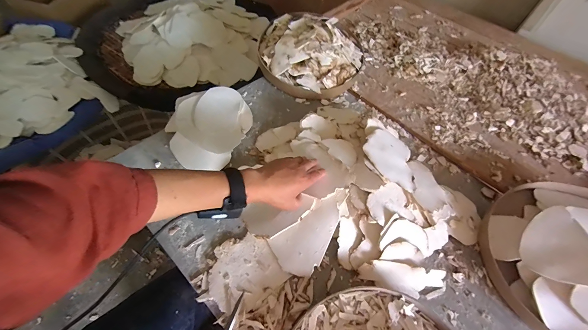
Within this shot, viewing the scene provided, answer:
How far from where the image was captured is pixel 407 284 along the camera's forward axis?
17.50 inches

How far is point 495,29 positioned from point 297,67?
80.1cm

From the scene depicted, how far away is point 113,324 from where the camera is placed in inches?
17.08

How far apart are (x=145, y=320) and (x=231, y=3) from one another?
1462 millimetres

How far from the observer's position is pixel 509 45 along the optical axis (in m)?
0.87

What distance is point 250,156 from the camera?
23.14 inches

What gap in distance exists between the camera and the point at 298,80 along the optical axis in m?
0.67

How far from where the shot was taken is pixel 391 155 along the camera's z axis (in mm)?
514

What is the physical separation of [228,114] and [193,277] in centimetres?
33.4

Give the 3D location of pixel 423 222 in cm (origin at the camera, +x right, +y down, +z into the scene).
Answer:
(25.0, 11.2, 49.6)

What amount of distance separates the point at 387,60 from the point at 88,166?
2.647 ft

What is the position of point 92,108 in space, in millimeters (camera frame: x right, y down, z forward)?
(-770, -216, 978)

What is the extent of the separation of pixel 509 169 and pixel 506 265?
9.92 inches

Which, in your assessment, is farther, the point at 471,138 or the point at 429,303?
the point at 471,138

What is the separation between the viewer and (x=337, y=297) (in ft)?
1.37

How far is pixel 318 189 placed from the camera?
18.97 inches

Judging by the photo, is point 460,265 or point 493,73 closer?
point 460,265

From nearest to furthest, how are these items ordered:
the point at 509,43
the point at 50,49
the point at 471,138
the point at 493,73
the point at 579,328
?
the point at 579,328 < the point at 471,138 < the point at 493,73 < the point at 509,43 < the point at 50,49

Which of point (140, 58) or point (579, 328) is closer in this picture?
point (579, 328)

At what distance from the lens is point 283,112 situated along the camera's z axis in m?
0.66

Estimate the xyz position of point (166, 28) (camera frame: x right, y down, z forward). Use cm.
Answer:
(-51.8, -55.7, 104.1)

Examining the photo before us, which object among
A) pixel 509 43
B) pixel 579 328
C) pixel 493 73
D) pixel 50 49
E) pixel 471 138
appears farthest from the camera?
pixel 50 49

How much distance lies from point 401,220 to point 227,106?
0.43 meters
